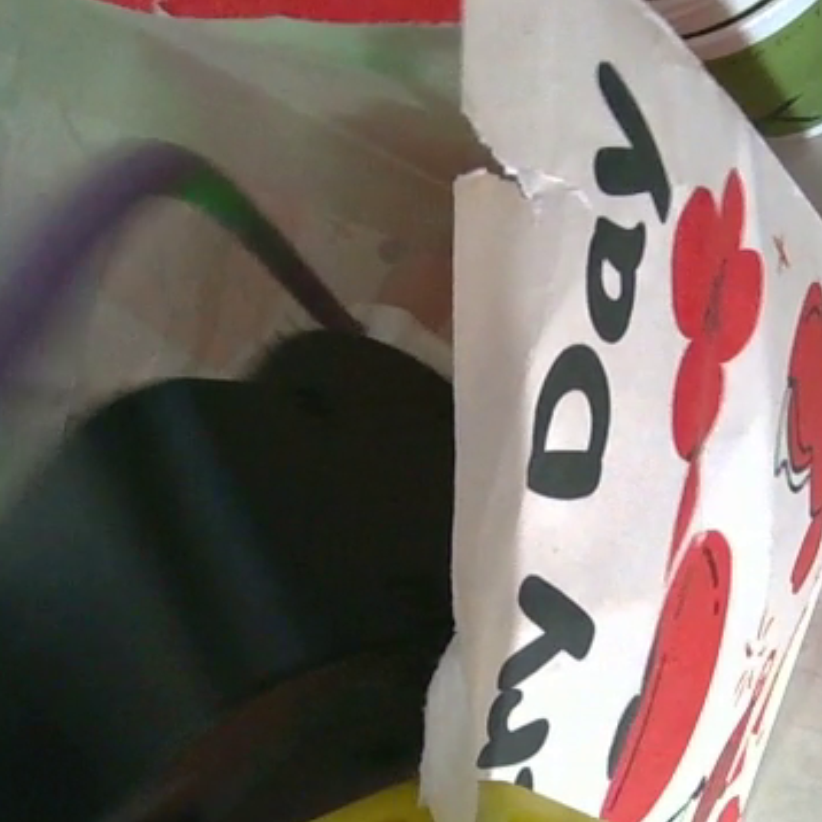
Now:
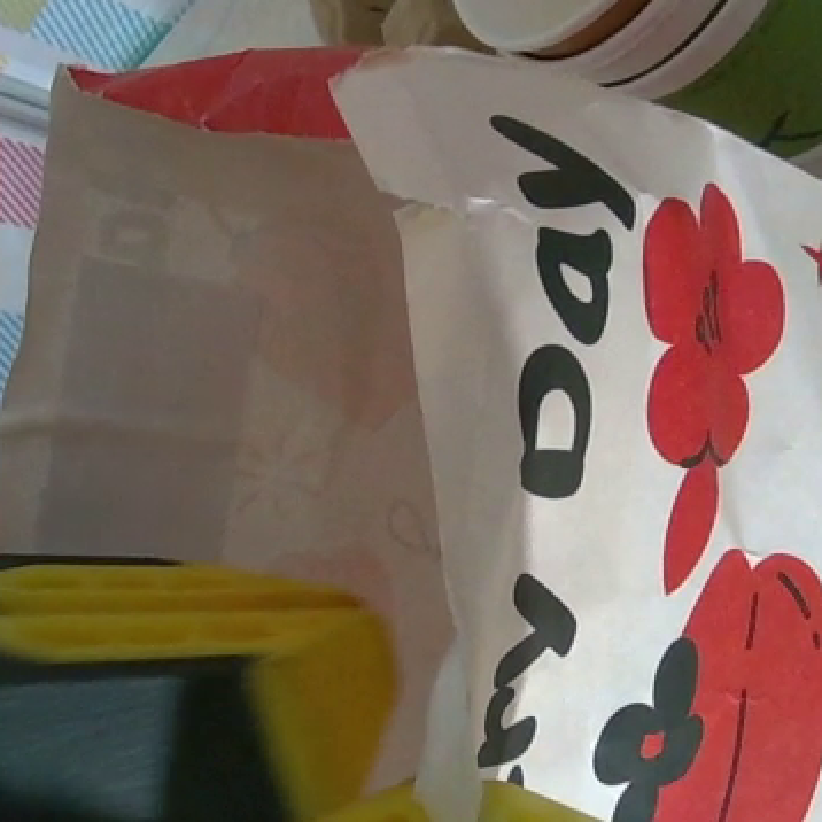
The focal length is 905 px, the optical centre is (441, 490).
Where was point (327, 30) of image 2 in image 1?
out of view
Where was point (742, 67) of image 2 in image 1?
[786, 45]
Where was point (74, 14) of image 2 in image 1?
out of view
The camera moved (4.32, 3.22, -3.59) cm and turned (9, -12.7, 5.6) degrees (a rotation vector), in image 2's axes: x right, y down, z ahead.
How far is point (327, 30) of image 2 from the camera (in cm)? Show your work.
Same point in image 1: out of view, so can't triangulate
Depth by eye: about 45.9 cm
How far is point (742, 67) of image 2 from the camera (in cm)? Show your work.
Same point in image 1: (786, 45)
Lens distortion: small
Corrected for the turn = (786, 45) rotated by (-9, 12.7, -5.6) degrees = (964, 131)
Shift in x = 964 - 742 = 222 px
Pixels from centre = 964 - 441 = 523 px
Depth = (focal length * move right - pixels from centre * move ahead) / shift = (905 * 4.32 - 523 * (-3.59)) / 222 = (3909.6 - (-1877.57)) / 222 = 5787.17 / 222 = 26.1 cm
